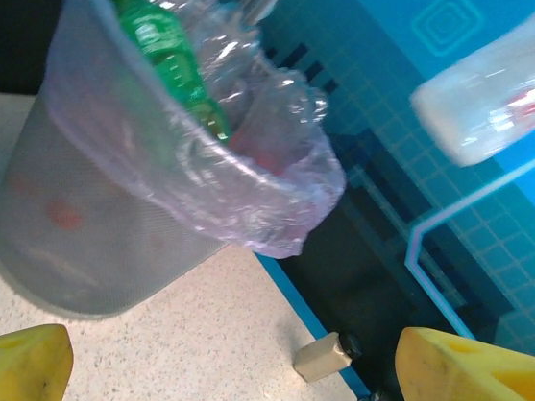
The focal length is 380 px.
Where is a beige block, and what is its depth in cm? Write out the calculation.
Position in the image: (323, 357)
Opposite edges: (297, 371), (358, 340)
Size in pixels = √((358 − 297)² + (371 − 340)²) = 68 px
Real size ≈ 11.0 cm
Depth = focal length × real size ÷ size in pixels = 380 × 11.0 ÷ 68 = 61.5 cm
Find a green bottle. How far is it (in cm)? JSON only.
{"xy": [165, 56], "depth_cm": 24.3}
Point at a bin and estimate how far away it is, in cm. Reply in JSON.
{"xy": [92, 219], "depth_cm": 28.9}
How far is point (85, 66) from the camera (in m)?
0.23
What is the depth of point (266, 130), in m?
0.38
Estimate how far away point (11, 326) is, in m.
0.35
